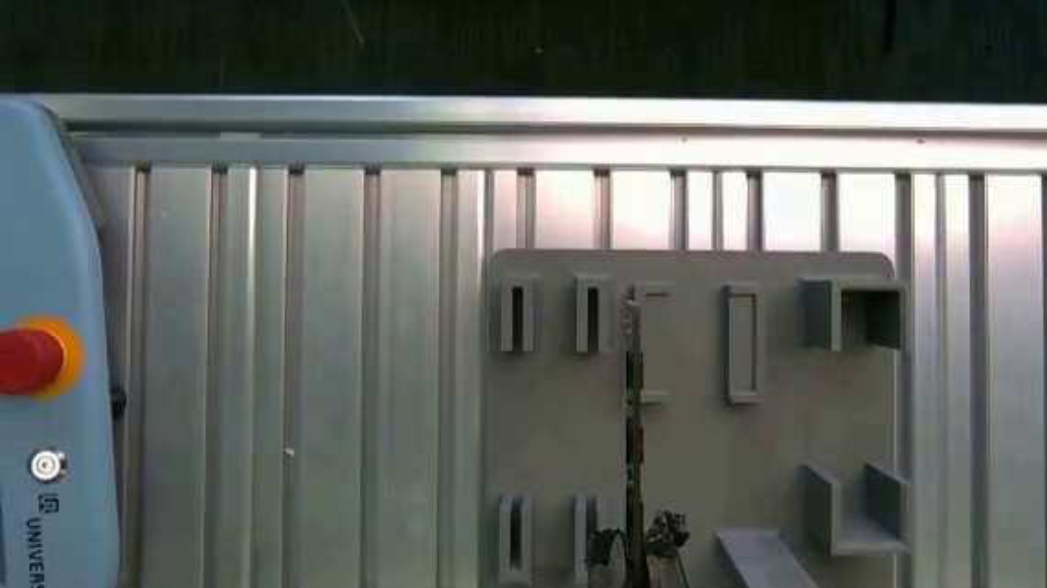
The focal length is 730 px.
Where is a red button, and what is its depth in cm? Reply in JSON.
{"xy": [30, 353], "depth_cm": 31.2}
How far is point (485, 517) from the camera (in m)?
0.367
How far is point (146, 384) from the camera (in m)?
0.367
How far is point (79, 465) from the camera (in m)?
0.330
